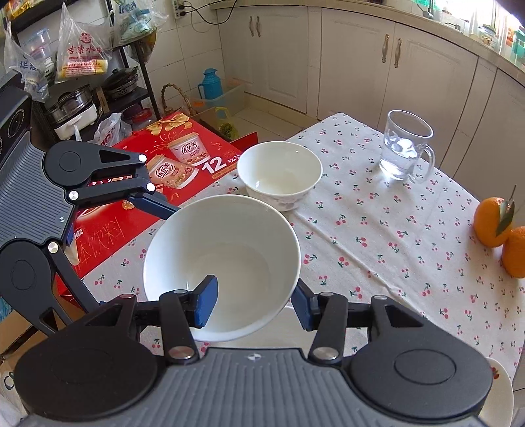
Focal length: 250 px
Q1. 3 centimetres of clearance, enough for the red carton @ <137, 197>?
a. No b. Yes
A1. b

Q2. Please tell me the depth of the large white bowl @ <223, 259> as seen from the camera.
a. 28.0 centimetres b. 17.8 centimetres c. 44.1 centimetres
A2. b

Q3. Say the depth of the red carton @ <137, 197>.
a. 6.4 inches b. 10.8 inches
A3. a

